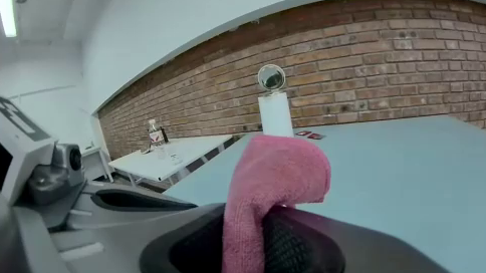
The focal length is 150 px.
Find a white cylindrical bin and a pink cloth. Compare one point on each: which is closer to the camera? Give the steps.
White cylindrical bin: at (275, 107), depth ≈ 62.2 cm
Pink cloth: at (277, 170), depth ≈ 9.4 cm
Depths: 9.4 < 62.2
Answer: pink cloth
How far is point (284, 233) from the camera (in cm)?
6.9
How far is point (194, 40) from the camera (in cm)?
87.9
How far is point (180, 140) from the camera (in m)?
1.215
